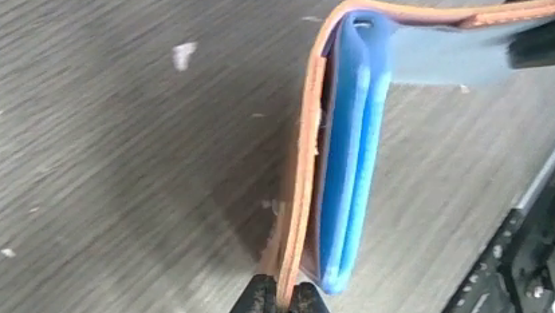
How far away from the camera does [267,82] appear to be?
22.1 cm

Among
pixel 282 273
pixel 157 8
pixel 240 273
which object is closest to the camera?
pixel 282 273

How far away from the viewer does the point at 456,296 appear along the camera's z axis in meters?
0.328

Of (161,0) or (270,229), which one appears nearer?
(161,0)

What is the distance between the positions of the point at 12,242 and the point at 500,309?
0.306 meters

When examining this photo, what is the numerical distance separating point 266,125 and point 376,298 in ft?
0.350

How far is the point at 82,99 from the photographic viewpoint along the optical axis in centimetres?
17.1

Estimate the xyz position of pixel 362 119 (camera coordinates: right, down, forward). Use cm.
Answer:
(1.9, -0.8, 13.1)

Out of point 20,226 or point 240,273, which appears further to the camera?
point 240,273

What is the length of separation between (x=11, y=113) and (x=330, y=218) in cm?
9.1

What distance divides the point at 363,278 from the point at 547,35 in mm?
151

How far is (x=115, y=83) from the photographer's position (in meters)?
0.178

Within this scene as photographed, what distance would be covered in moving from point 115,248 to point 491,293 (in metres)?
0.259

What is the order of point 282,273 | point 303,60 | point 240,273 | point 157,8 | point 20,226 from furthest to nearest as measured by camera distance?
point 303,60 → point 240,273 → point 157,8 → point 20,226 → point 282,273

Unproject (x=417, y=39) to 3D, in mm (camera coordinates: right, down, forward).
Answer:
(34, -28, 144)

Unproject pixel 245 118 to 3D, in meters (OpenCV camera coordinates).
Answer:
(-0.011, -0.013, 0.213)

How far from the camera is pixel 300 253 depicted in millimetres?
124

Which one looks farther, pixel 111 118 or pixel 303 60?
pixel 303 60

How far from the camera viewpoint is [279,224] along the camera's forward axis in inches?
8.82

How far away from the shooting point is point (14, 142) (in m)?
0.157

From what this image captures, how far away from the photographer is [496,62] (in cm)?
16.3

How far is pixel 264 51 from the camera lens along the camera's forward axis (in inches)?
8.64
